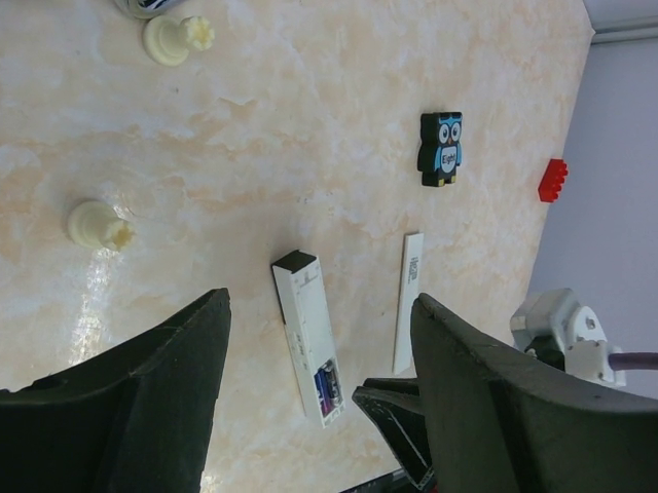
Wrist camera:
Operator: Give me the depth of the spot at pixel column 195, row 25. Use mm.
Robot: ~204 millimeters
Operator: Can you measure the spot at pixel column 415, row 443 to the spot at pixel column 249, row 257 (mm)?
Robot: ~171 millimeters
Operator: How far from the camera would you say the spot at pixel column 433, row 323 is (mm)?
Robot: ~120 millimeters
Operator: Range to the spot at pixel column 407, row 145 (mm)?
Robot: ~414 millimeters
